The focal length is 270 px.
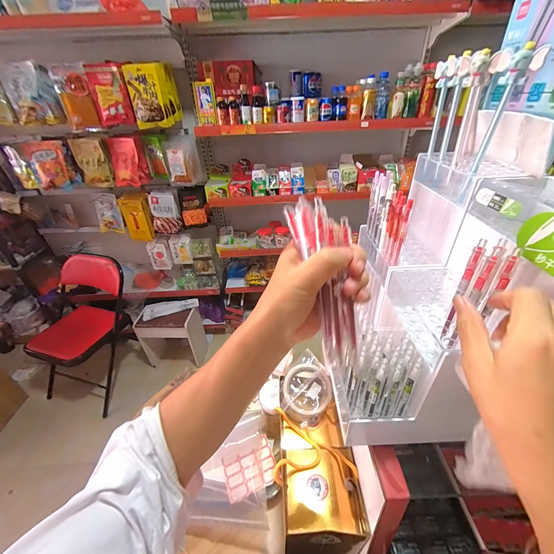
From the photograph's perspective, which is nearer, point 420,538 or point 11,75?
point 420,538

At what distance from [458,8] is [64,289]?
233.7 centimetres

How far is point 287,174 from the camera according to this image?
1429 mm

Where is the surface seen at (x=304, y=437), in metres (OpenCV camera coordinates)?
(0.054, 0.304, 0.508)

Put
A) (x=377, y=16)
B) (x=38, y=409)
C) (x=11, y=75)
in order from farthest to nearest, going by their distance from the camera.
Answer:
1. (x=38, y=409)
2. (x=11, y=75)
3. (x=377, y=16)

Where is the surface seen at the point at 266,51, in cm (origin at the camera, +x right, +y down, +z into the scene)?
(-4.6, -108.2, 126.6)

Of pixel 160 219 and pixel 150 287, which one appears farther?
pixel 150 287

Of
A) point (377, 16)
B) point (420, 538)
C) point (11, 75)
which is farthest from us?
point (11, 75)

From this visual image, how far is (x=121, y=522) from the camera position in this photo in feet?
0.733

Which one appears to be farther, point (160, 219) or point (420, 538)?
point (160, 219)

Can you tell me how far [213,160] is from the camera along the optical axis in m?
1.575

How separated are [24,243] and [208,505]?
73.63 inches

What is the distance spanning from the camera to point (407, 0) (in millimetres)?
1023

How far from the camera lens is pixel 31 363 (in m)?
1.796

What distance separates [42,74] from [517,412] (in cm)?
185.5

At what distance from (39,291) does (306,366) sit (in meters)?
1.941

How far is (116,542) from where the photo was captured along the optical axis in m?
0.213

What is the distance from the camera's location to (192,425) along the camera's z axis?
26.5 cm

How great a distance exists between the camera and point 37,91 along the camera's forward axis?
1.223 meters

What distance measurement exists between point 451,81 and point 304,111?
1.025 m

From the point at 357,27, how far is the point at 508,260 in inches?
55.83

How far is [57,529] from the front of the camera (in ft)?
0.695

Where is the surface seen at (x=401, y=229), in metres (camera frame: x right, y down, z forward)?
(0.169, -0.065, 0.356)
